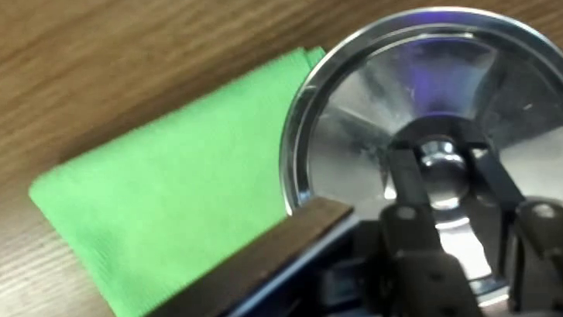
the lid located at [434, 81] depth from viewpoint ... 17.3 centimetres
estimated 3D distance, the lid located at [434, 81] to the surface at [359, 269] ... 7.8 centimetres
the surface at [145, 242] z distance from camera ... 29.3 centimetres
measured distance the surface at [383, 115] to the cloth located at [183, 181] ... 12.6 centimetres
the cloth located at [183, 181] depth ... 27.5 centimetres
